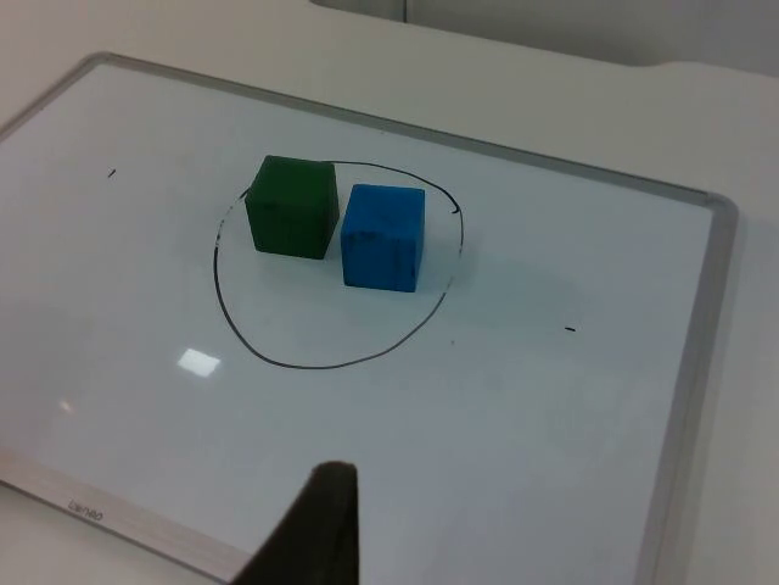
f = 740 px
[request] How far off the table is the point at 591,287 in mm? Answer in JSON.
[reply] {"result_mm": 0}
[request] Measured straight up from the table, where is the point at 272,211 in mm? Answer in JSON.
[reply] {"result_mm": 46}
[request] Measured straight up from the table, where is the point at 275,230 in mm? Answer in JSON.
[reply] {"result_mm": 30}
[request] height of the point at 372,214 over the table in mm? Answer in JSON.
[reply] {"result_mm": 56}
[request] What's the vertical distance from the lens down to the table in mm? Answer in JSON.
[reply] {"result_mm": 375}
